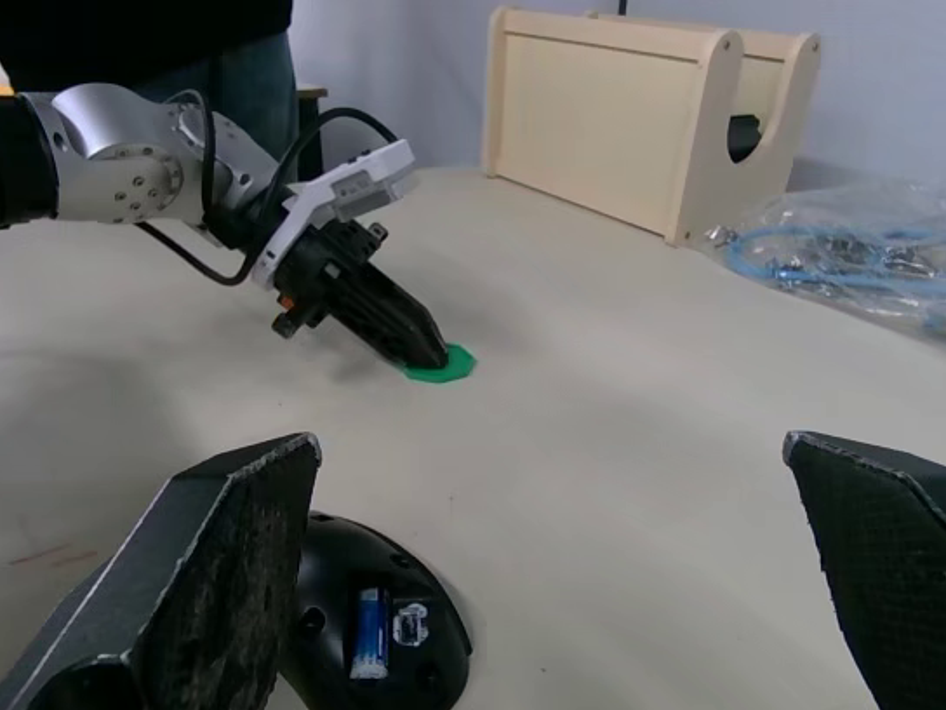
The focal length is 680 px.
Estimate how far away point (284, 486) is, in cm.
8.8
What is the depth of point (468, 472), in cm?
32.9
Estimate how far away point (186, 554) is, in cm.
6.2
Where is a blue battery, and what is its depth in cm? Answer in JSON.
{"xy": [374, 629], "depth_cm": 22.2}
